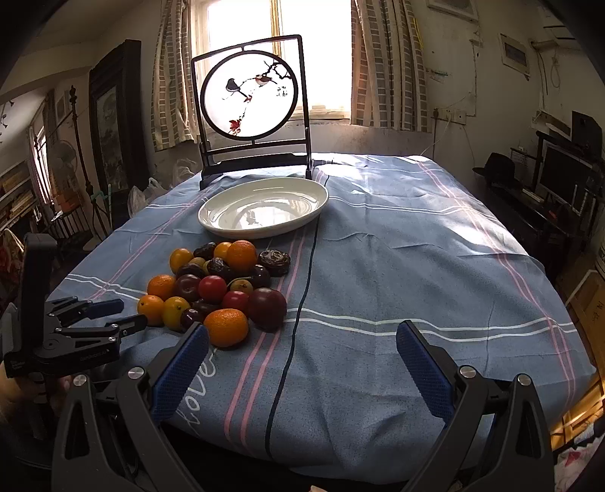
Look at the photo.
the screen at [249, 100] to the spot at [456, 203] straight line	62.8 cm
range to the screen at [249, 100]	57.0 cm
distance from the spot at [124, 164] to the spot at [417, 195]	187.0 cm
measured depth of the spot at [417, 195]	48.2 cm
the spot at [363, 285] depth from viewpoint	26.1 cm
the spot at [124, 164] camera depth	125.7 cm
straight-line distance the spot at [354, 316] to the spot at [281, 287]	9.7 cm
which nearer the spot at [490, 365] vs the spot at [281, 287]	the spot at [490, 365]
